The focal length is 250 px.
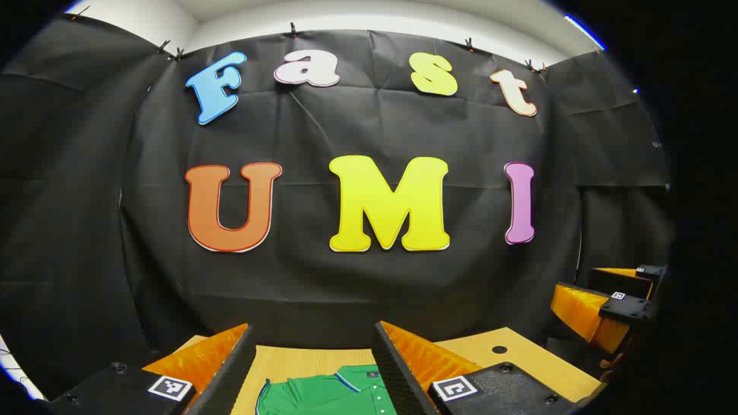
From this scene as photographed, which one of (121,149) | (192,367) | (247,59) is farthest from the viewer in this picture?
(247,59)

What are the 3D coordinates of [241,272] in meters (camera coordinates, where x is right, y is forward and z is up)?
(-0.333, 0.557, -0.193)

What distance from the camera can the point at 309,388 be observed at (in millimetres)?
364

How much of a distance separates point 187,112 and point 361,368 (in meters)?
1.000

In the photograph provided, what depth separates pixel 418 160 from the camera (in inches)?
26.37

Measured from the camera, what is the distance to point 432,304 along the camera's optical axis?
24.68 inches

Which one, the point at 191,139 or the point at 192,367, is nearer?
the point at 192,367

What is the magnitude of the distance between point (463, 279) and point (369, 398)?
17.47 inches

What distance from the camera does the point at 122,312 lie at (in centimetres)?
35.7

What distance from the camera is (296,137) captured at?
645 millimetres

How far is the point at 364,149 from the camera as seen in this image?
655 millimetres

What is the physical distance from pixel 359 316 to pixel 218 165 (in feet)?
2.059

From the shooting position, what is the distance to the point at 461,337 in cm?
63.5

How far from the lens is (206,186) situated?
1.886ft

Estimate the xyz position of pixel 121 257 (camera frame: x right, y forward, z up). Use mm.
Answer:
(-696, 412, -148)

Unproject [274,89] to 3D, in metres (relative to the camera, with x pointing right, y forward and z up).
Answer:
(-0.276, 0.657, 0.441)

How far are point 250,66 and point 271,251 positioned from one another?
0.723 meters

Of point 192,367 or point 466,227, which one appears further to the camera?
point 466,227

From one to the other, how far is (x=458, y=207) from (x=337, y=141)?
395 mm

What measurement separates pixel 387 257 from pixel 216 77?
2.891 feet

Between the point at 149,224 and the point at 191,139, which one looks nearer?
the point at 149,224

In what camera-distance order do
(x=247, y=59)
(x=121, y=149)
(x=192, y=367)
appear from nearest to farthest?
(x=192, y=367), (x=121, y=149), (x=247, y=59)

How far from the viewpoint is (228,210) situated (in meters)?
0.580
